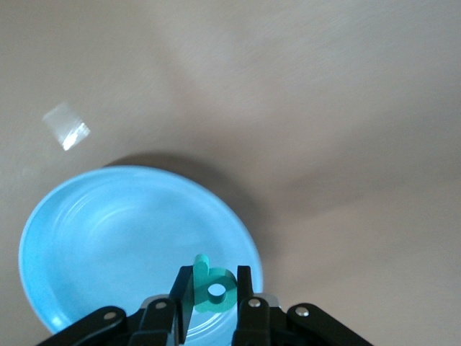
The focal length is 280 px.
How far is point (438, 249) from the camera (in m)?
0.234
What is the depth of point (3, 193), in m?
0.233
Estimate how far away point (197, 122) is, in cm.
21.0
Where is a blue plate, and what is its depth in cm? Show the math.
Position in the image: (108, 239)
Edge pixels: (19, 262), (238, 218)
Span in pixels = √((238 - 19)² + (262 - 218)²) = 223 px
True span ≈ 18.0 cm
Distance from the camera = focal length × true span / span in pixels = 280 × 18.0 / 223 = 22.6 cm
